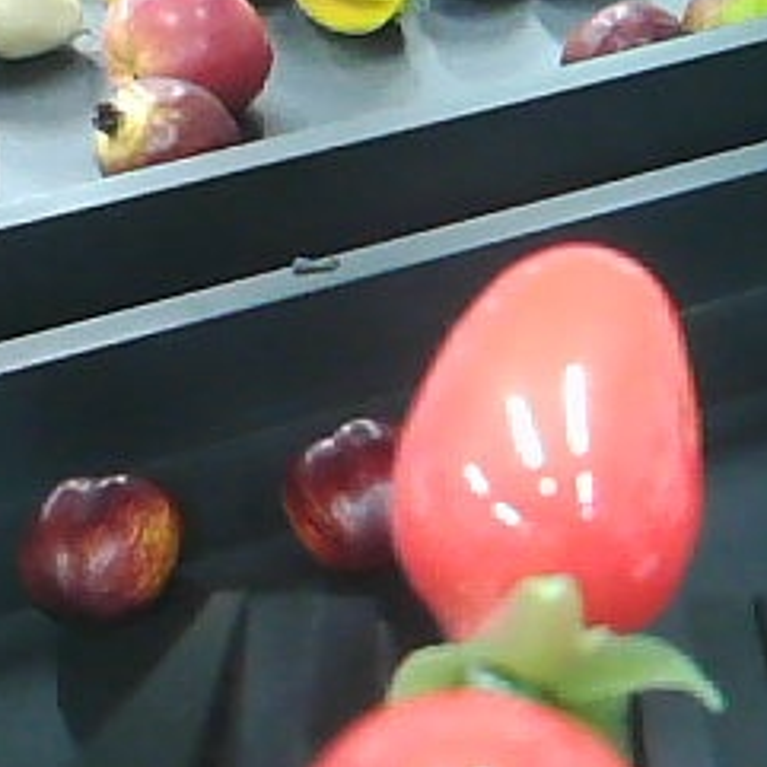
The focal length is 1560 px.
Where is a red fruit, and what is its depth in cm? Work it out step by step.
Location: (552, 447)
Endpoints: (399, 447), (697, 431)
Size in the image = √((697 - 399)² + (447 - 431)²) = 298 px
Actual size ≈ 2.6 cm
Distance = focal length · actual size / size in the image = 1560 · 2.6 / 298 = 13.6 cm
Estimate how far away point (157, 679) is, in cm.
11.7
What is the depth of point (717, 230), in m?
0.761
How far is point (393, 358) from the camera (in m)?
0.737
